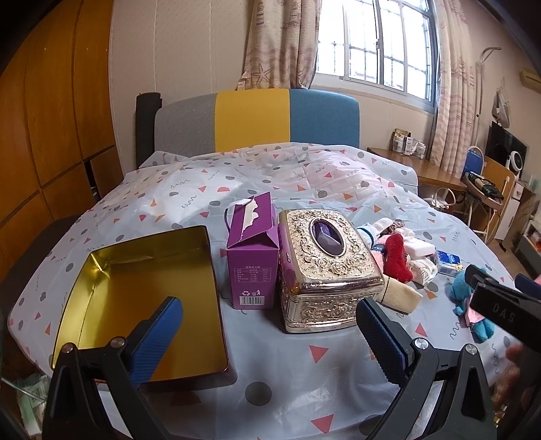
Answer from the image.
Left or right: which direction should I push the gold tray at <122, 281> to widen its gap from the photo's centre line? left
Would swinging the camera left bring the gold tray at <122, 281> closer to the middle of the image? yes
